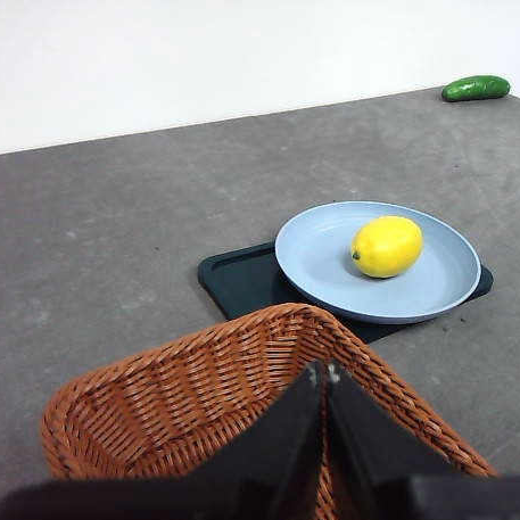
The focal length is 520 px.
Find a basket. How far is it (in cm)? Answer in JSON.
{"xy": [180, 398], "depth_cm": 34.3}
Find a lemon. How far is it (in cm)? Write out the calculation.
Position in the image: (386, 246)
Edge pixels: (352, 247), (422, 247)
Apparent size = 422 − 352 = 70 px
Real size ≈ 7.0 cm
Distance from the camera = focal length × real size ÷ apparent size = 520 × 7.0 ÷ 70 = 52.0 cm
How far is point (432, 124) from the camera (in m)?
0.894
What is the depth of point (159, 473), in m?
0.322
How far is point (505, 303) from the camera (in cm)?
51.3
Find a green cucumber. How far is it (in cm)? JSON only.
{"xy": [475, 87], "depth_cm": 99.3}
